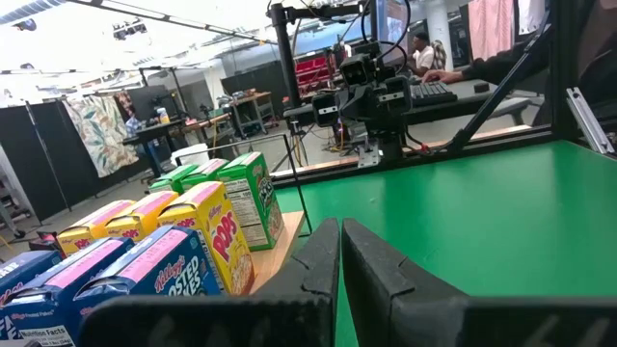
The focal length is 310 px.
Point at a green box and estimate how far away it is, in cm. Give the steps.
Location: (245, 174)
Endpoints: (237, 157), (267, 248)
Size in the image = sqrt((267 - 237)^2 + (248 - 157)^2) = 96 px
Actual size: about 13.1 cm
Depth = focal length * actual size / size in the image = 310 * 13.1 / 96 = 42.3 cm
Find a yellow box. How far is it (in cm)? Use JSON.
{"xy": [200, 211], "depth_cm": 28.7}
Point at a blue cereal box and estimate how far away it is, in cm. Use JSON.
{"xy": [41, 312], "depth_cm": 18.3}
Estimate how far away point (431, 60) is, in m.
4.669
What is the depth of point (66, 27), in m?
4.584
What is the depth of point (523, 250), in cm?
36.6
